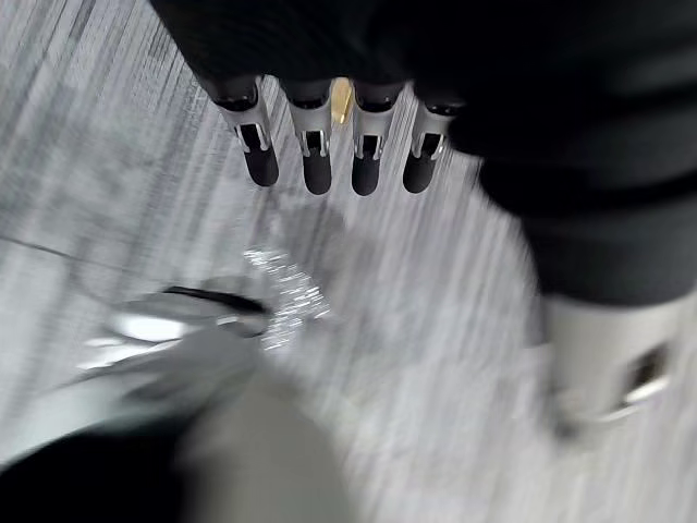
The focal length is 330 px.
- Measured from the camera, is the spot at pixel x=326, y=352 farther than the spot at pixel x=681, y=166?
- yes
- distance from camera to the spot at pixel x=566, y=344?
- around 16.8 centimetres
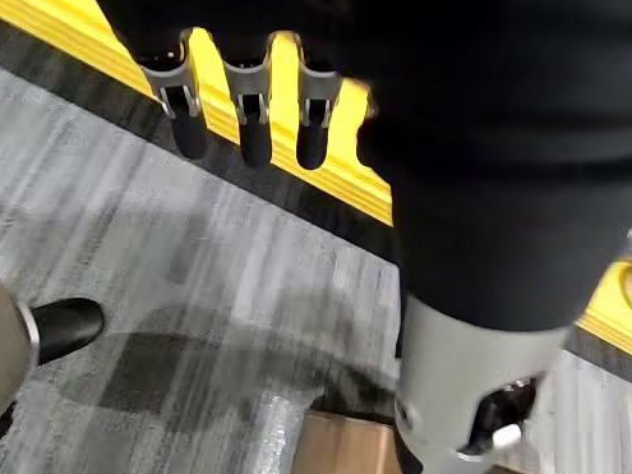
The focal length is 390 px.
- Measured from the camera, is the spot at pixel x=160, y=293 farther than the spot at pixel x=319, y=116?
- yes
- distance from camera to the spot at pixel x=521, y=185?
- around 7.9 centimetres
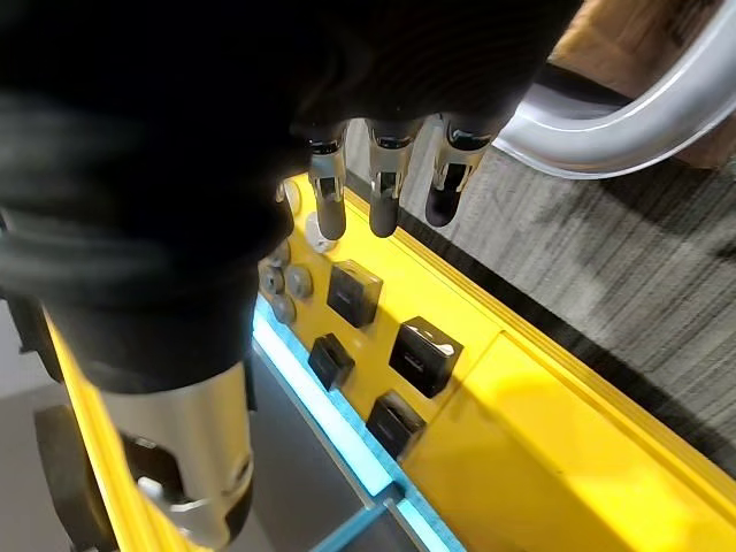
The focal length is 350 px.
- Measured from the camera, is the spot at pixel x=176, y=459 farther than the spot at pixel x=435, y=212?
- no
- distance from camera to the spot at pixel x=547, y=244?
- around 57.4 centimetres
